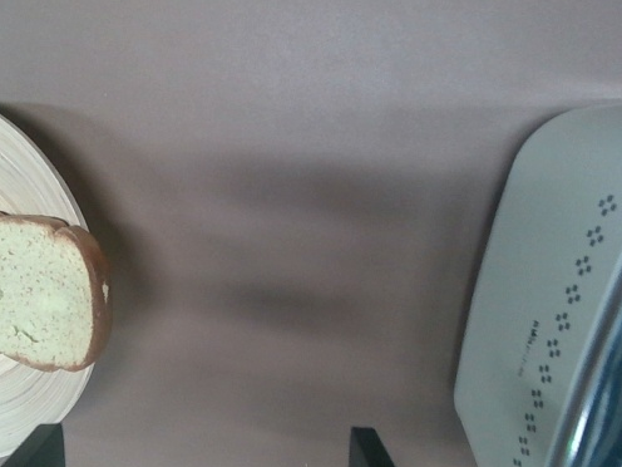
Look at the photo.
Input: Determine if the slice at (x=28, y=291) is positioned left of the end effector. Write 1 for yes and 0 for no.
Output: 1
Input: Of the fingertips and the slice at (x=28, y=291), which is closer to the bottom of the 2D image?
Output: The fingertips.
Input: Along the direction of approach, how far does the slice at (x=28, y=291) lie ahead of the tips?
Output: 22.0 centimeters.
